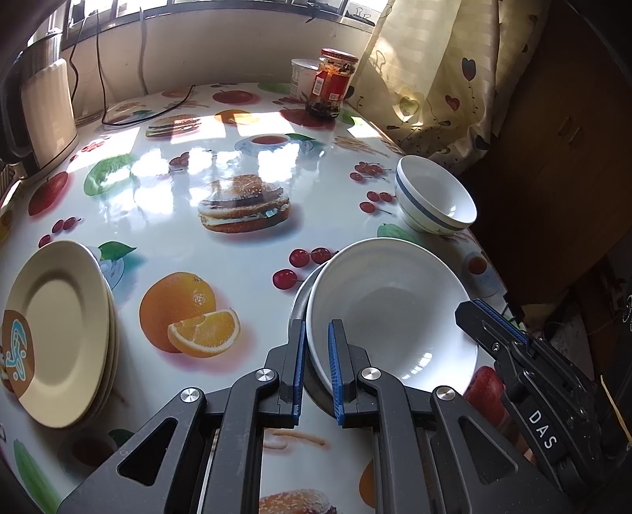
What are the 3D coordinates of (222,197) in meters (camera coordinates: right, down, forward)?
(-0.093, -0.070, 0.229)

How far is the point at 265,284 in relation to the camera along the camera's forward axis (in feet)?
0.631

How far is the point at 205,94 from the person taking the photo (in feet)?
1.200

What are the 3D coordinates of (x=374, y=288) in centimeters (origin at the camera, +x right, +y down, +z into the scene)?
(3.8, 1.5, 15.1)

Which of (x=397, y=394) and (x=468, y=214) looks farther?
(x=468, y=214)

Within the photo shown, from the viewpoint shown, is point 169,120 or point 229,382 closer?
point 229,382

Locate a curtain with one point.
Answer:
(435, 79)

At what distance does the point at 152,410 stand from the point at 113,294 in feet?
0.321

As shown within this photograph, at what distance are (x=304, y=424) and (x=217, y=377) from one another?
0.068 meters

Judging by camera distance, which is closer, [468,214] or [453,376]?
[453,376]

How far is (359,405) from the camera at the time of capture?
0.066 metres

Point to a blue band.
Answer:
(422, 207)

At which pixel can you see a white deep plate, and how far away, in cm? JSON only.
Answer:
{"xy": [395, 312], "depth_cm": 15.4}

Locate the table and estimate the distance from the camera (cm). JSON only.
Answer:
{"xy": [178, 190], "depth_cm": 22.0}

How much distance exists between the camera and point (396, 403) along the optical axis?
0.062 metres

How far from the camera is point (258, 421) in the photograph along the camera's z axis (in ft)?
0.209

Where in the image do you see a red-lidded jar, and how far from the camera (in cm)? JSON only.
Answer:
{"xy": [332, 83], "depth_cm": 32.4}

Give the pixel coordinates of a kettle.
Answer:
(44, 111)

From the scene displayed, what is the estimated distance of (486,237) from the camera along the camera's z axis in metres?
0.816

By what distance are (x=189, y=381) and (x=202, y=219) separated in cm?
14.4

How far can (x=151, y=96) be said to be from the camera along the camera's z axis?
1.105ft

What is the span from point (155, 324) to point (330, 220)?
191 mm

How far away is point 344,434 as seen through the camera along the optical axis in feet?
0.472
